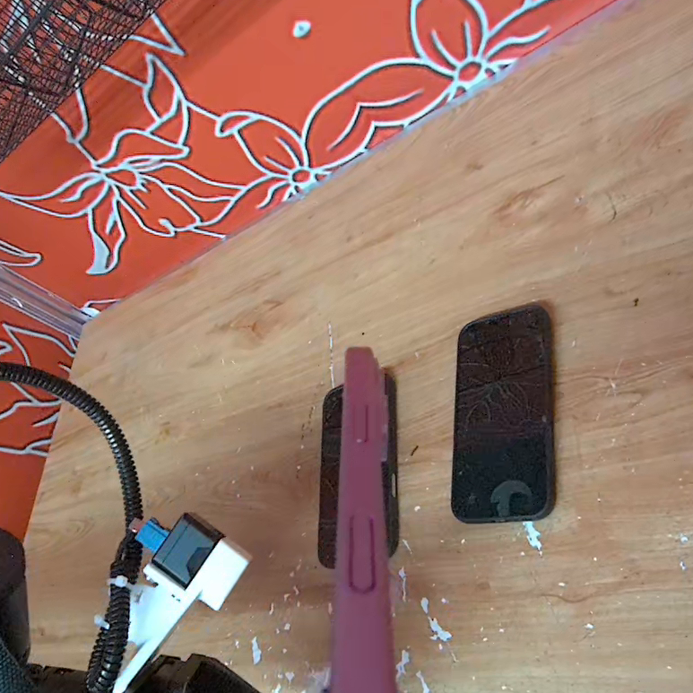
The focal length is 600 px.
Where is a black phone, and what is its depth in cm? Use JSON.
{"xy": [504, 424], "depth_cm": 42.8}
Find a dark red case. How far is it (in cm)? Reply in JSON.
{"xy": [364, 610], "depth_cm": 8.3}
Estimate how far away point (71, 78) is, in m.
0.50
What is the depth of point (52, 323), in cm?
98.3
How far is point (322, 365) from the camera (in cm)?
59.0
